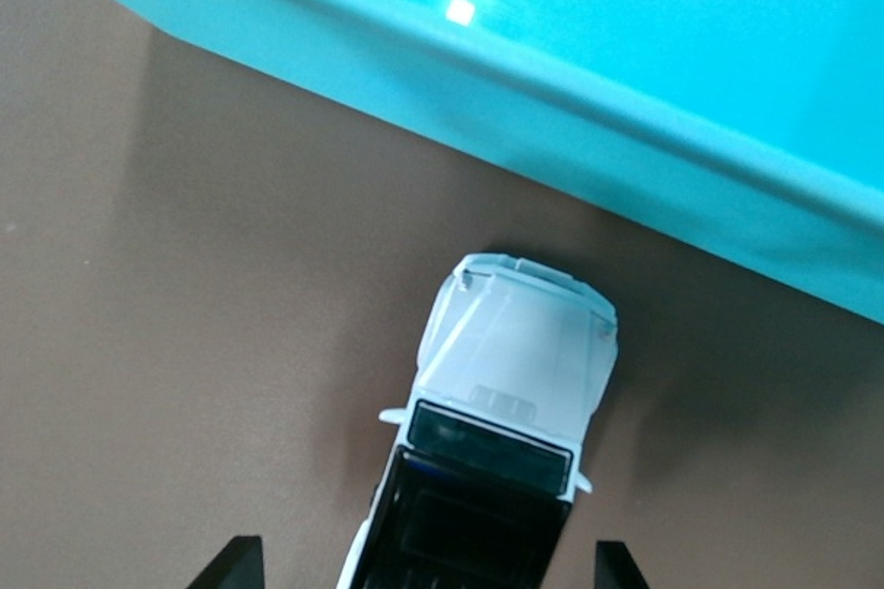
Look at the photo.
What is the projected distance from the fingertips to the turquoise bin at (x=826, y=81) along the approach direction (centimeters)?
=> 1.5
Gripper needs to face the turquoise bin. What's the shift across and up/down (centimeters)? Positive means right and down.
=> 11.5, -13.6
